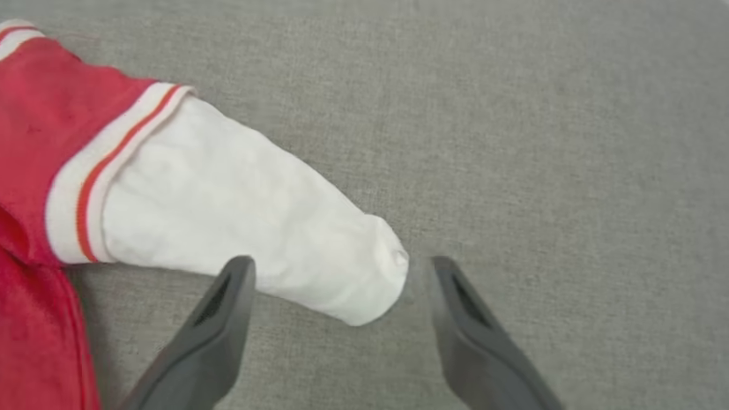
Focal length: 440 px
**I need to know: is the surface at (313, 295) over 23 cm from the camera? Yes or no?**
no

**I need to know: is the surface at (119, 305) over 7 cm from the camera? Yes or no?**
yes

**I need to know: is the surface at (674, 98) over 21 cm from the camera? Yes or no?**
yes

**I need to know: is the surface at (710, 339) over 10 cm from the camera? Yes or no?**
yes

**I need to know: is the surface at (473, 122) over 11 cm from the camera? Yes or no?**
yes

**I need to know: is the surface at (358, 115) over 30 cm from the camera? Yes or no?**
no

